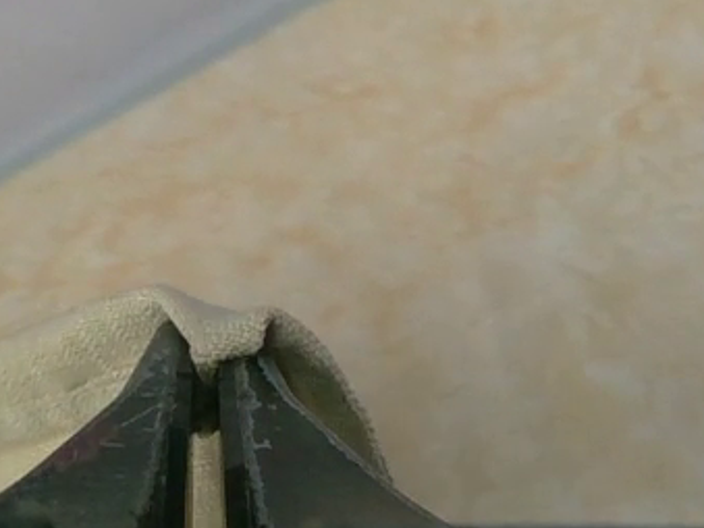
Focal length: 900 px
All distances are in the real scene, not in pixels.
The spot at <378, 57> and the spot at <416, 225> are 11.7 cm apart.
Looking at the spot at <25, 300> and the spot at <642, 7>, the camera sits closer to the spot at <642, 7>.
Relative to the camera, the spot at <304, 238> sits at a depth of 50.0 cm.
The range from the camera to the spot at <686, 337> is 40.1 cm.
